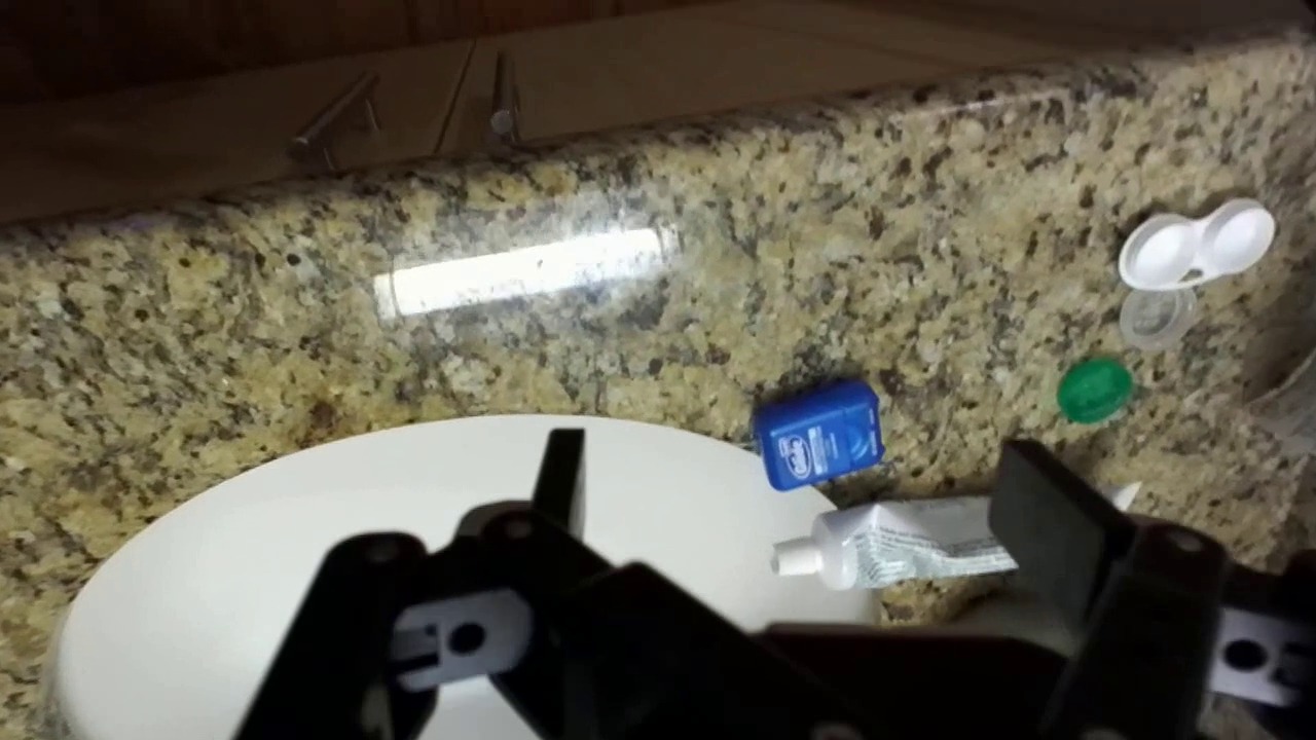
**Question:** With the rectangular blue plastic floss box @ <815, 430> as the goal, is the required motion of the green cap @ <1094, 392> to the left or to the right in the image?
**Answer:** left

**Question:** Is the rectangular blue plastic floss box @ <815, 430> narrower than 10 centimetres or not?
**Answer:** yes

